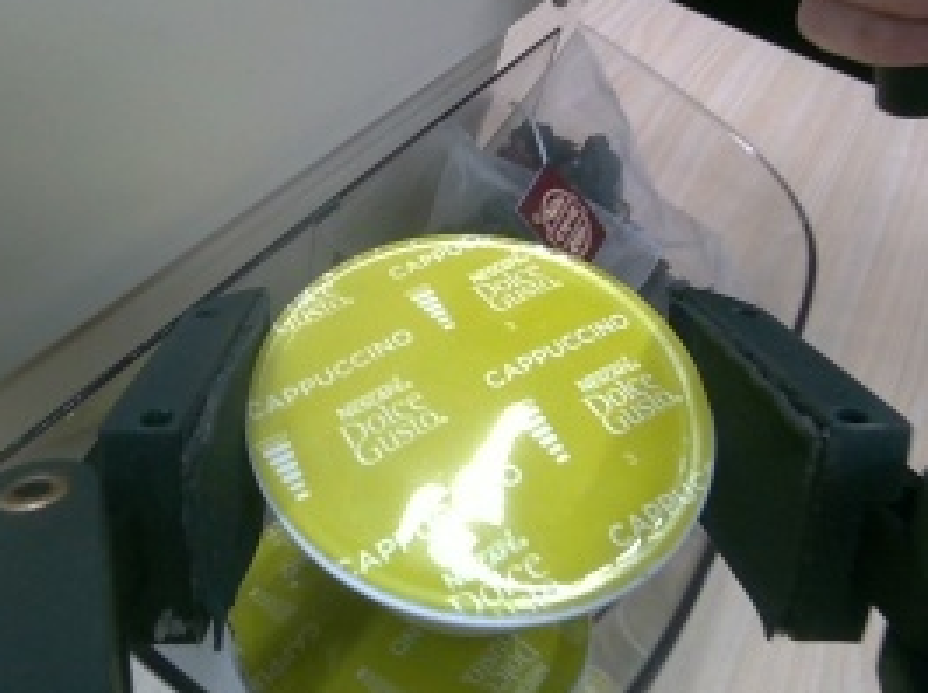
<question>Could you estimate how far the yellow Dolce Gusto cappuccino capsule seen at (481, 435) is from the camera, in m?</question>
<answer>0.075m</answer>
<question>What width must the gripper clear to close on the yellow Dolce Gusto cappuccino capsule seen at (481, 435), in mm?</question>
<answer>47mm</answer>
